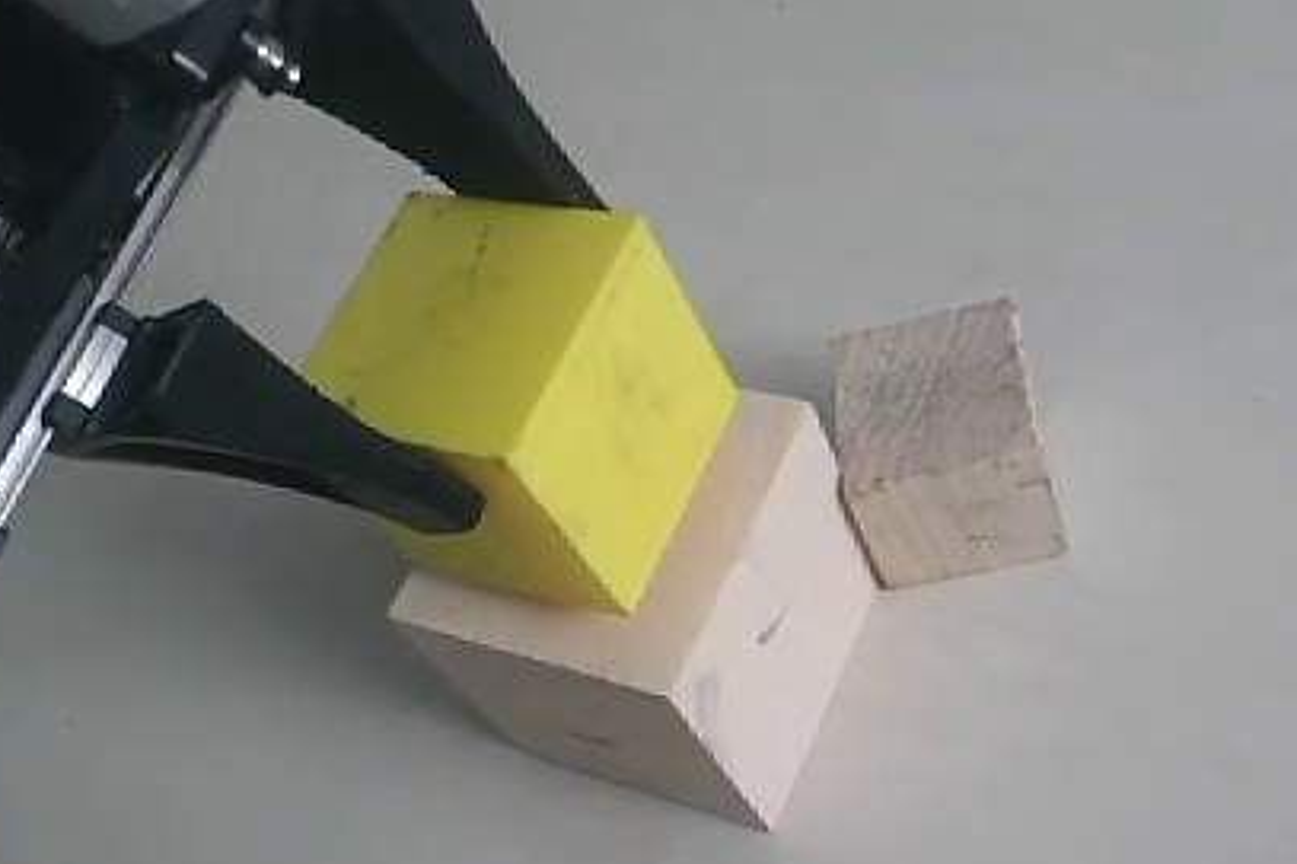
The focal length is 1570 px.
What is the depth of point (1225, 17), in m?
0.501
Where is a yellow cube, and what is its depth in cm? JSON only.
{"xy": [524, 339], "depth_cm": 30.1}
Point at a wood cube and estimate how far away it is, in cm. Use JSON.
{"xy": [693, 696], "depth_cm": 34.6}
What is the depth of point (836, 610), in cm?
40.8
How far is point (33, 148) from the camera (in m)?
0.267
